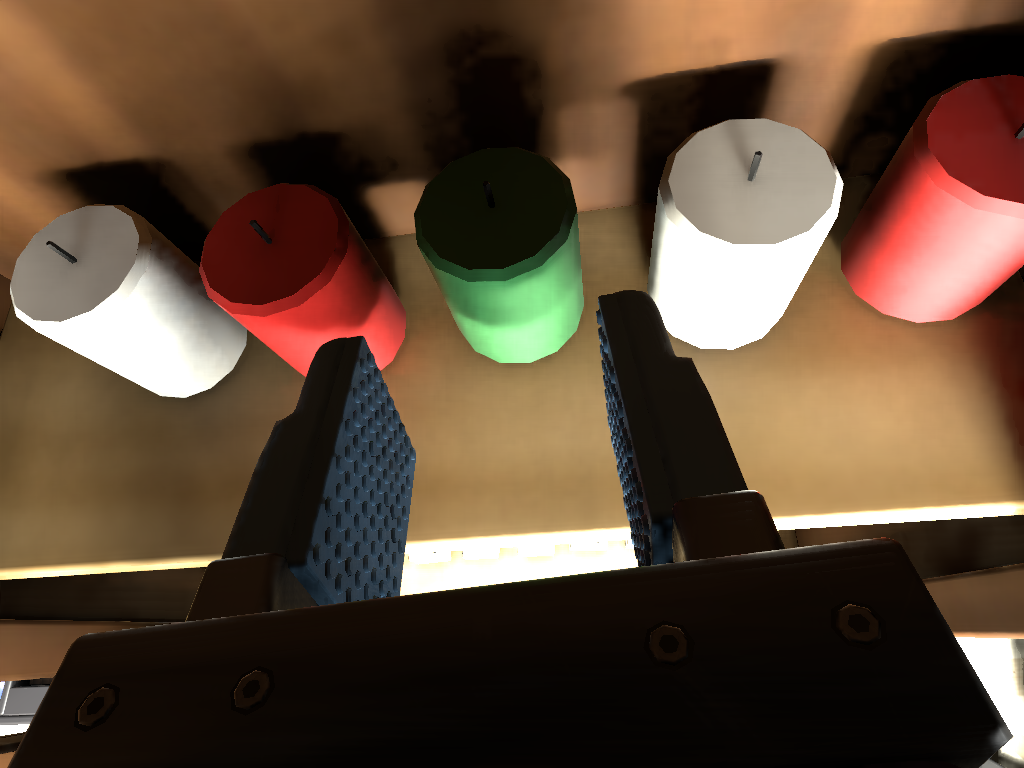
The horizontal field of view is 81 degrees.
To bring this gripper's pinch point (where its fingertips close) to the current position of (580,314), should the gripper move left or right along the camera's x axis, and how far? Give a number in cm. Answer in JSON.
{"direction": "right", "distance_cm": 2.4}

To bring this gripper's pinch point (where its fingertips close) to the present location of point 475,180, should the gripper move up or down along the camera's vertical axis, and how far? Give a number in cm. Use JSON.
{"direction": "up", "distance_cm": 5.0}

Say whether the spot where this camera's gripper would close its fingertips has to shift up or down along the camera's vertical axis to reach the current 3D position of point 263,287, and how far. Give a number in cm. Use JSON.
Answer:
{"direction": "up", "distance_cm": 2.3}

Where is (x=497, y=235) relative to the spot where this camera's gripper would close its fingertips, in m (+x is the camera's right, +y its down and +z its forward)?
(0.000, -0.034, 0.008)

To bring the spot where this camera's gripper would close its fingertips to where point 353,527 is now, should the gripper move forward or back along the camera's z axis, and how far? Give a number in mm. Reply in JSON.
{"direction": "back", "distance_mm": 30}

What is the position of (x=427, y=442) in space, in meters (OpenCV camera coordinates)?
(-0.025, 0.017, 0.177)

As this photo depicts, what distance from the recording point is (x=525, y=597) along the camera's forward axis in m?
0.07

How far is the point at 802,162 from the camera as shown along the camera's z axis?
135mm

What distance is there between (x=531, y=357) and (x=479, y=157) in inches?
2.25

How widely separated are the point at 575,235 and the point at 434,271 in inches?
1.40

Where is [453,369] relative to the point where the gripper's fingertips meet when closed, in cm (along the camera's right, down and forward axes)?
(-1.5, -0.4, 5.3)

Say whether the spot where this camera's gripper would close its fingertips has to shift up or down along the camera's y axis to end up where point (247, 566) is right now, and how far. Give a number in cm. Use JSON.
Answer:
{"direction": "down", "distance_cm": 2.5}

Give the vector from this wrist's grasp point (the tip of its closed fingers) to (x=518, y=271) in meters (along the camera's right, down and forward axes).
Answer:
(0.005, -0.025, 0.005)

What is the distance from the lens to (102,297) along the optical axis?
150 mm

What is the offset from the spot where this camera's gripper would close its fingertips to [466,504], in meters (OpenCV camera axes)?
(-0.009, 0.034, 0.037)

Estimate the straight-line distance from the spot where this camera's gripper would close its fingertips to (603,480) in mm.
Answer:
51

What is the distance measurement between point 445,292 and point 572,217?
0.04 metres

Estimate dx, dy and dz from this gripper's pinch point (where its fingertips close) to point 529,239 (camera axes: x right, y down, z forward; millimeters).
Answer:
(7, -33, 7)

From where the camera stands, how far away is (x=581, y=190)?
7.53 inches

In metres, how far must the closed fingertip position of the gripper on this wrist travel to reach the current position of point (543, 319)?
0.04
